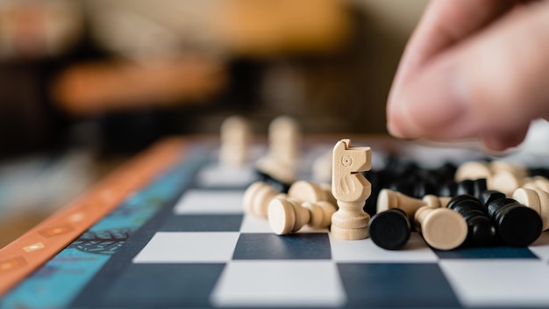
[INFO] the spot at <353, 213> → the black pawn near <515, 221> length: 4.8 cm
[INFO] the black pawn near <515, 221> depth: 24.9 cm
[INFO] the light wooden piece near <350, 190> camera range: 26.0 cm
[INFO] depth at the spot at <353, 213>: 26.3 cm
